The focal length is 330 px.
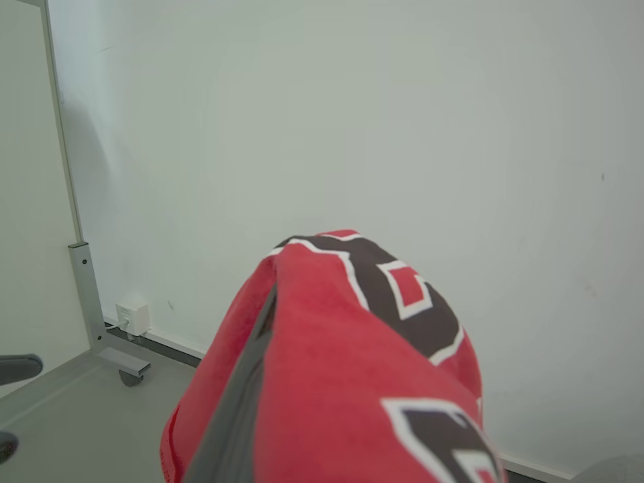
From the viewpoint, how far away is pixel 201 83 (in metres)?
0.684

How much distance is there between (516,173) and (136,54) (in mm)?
808

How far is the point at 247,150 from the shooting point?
68.3 cm

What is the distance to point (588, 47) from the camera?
0.444 meters

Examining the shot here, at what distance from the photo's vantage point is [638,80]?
16.99 inches

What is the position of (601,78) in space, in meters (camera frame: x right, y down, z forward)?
(0.367, -0.214, 0.447)

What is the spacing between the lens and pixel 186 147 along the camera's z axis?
2.434ft

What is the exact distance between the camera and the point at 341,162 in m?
0.614

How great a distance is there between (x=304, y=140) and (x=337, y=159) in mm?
74

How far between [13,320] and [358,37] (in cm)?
90.0

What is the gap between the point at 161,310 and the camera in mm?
925

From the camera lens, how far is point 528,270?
21.04 inches

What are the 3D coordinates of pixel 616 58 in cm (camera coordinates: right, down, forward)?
(37.9, -23.7, 43.5)

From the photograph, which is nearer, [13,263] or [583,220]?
[583,220]

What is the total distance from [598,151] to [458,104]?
20.0cm

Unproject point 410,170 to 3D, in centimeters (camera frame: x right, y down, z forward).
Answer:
(14.7, -12.0, 57.0)

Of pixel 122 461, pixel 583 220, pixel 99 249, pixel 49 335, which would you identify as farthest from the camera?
pixel 99 249

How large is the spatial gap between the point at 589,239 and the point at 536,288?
10.2 cm

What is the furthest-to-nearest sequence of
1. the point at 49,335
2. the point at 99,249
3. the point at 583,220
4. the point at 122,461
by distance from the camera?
1. the point at 99,249
2. the point at 49,335
3. the point at 122,461
4. the point at 583,220

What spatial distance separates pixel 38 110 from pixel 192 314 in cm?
58.0

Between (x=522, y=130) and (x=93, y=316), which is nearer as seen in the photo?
(x=522, y=130)

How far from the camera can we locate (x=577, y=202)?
490mm

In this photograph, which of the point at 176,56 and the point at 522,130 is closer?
the point at 522,130
